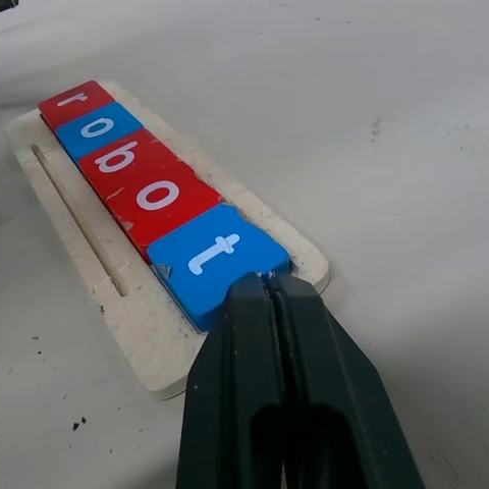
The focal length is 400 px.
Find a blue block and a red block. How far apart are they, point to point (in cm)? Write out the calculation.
Blue block: at (213, 250), depth ≈ 11.6 cm
Red block: at (86, 97), depth ≈ 18.8 cm
Offset across the image ≈ 9.4 cm
Depth offset = 18.8 - 11.6 = 7.2 cm
Distance = sqrt(offset across the image^2 + depth offset^2) = sqrt(9.4^2 + 7.2^2) = 11.8 cm
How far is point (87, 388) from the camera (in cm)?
10.0
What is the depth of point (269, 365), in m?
0.065
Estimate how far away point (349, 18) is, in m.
0.212
